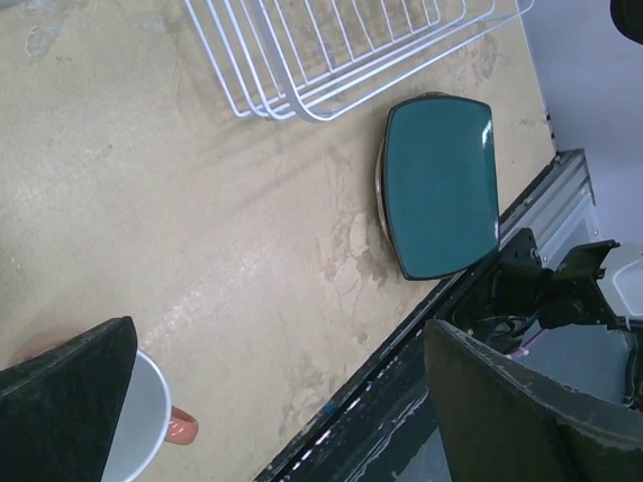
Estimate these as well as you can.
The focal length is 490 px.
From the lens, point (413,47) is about 0.526 m away.
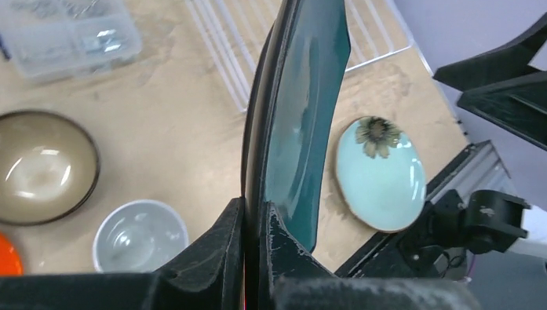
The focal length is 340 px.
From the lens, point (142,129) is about 0.428 m away.
